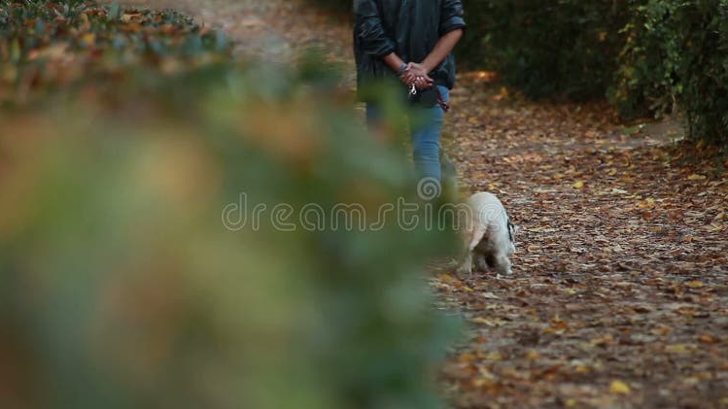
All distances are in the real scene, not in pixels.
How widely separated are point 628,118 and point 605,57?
1.21 meters

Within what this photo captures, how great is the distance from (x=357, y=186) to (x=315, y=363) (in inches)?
27.6

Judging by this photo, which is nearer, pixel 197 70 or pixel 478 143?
pixel 197 70

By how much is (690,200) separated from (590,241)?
2.42m

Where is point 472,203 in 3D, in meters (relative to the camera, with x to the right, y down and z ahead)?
(0.60, -0.01, 12.51)

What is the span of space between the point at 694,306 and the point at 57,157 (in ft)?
21.5

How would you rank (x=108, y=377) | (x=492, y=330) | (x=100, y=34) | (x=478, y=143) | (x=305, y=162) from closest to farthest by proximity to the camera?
(x=108, y=377), (x=305, y=162), (x=100, y=34), (x=492, y=330), (x=478, y=143)

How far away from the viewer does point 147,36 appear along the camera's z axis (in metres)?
8.17

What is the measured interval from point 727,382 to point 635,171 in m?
11.1

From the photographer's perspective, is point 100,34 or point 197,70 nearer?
point 197,70

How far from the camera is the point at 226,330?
4.91m

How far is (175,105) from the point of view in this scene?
562 centimetres

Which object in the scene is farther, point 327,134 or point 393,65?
point 393,65

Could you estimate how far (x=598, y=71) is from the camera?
25400mm

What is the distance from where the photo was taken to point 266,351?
503 centimetres

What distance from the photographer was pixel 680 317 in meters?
10.8

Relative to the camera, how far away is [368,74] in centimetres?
1341

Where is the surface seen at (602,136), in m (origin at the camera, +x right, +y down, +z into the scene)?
(2.43, -0.69, 23.18)

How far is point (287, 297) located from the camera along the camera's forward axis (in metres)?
5.13

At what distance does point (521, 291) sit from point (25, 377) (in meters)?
7.59

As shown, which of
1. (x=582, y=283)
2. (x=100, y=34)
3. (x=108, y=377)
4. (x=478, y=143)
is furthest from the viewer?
(x=478, y=143)

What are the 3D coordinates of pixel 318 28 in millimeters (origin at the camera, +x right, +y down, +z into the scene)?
(-785, -3025, 39062)

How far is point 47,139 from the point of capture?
207 inches
